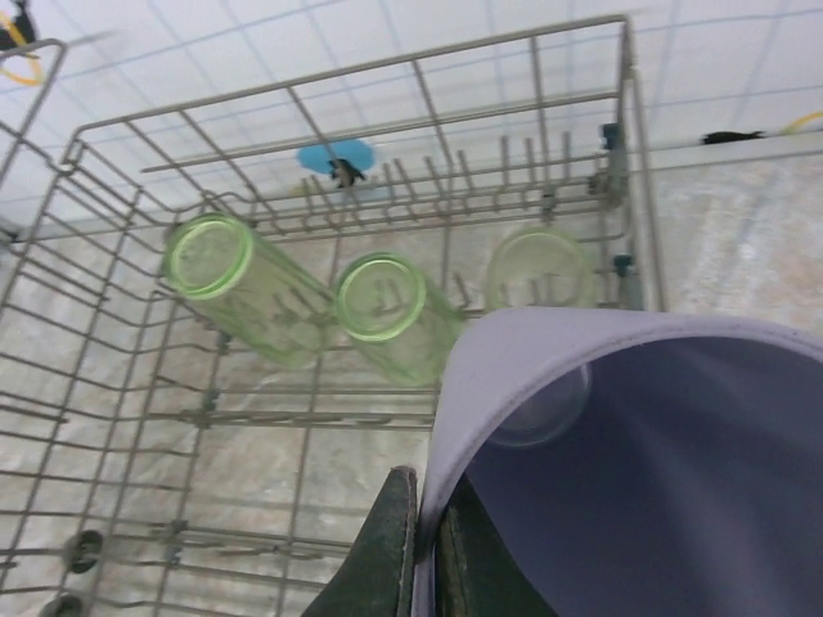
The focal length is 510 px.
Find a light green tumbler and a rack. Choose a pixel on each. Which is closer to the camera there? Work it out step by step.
Light green tumbler: pixel (233, 277), depth: about 32.0 cm
Rack: pixel (187, 478), depth: about 46.6 cm
Comparison: 32.0 < 46.6
Answer: light green tumbler
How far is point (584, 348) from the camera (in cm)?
7.3
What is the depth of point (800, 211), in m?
0.41
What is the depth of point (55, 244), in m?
0.69
